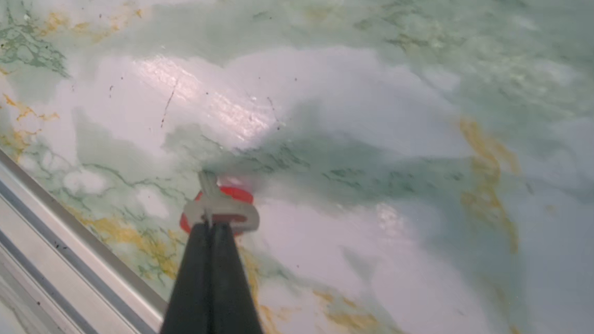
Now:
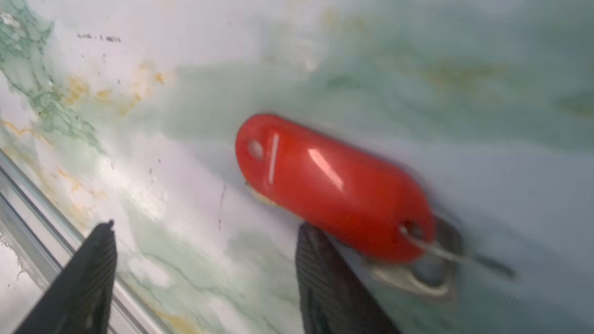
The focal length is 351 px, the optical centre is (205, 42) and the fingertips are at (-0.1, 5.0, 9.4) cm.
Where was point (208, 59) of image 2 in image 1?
[180, 0]
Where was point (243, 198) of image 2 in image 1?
[185, 101]
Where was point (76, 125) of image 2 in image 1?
[43, 54]
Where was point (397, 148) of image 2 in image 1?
[284, 52]
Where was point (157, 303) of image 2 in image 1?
[86, 211]
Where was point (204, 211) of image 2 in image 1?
[151, 115]
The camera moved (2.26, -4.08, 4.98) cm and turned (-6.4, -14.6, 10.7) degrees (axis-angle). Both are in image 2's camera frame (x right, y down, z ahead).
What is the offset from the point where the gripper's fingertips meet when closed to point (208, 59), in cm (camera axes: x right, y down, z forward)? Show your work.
Same point in image 1: (180, 0)
Lens distortion: small
Without the rotation = (180, 0) rotated by (6.4, 14.6, -10.7) degrees = (259, -44)
Parallax in y = -44 - 59 = -103 px
Pixels from centre = -44 - 42 = -86 px
Depth = (focal length · move down - pixels from centre · move ahead) / parallax = (351 · (-4.08) - (-86) · 4.98) / (-103) = (-1432.08 - (-428.28)) / (-103) = -1003.8 / (-103) = 9.7 cm
Right of the camera = (x - centre x) · depth / focal length = (208 - 205) · 9.7 / 351 = 0.1 cm
Down from the camera = (y - centre y) · depth / focal length = (59 - 42) · 9.7 / 351 = 0.5 cm
Offset = (right, down, depth) - fingertips = (0.1, 0.5, 9.7) - (-0.1, 5.0, 9.4) = (0.2, -4.5, 0.3) cm
Between the fingers? no
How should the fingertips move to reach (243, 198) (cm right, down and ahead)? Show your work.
Same point in image 1: (185, 101)
Lens distortion: small
Without the rotation = (185, 101) rotated by (6.4, 14.6, -10.7) degrees = (282, 56)
Parallax in y = 56 - 198 = -142 px
Pixels from centre = 56 - 42 = 14 px
Depth = (focal length · move down - pixels from centre · move ahead) / parallax = (351 · (-4.08) - 14 · 4.98) / (-142) = (-1432.08 - 69.72) / (-142) = -1501.8 / (-142) = 10.6 cm
Right of the camera ≈ 1.1 cm
Down from the camera ≈ 4.5 cm
Offset = (right, down, depth) - fingertips = (1.1, 4.5, 10.6) - (-0.1, 5.0, 9.4) = (1.2, -0.5, 1.2) cm
Between the fingers? maybe
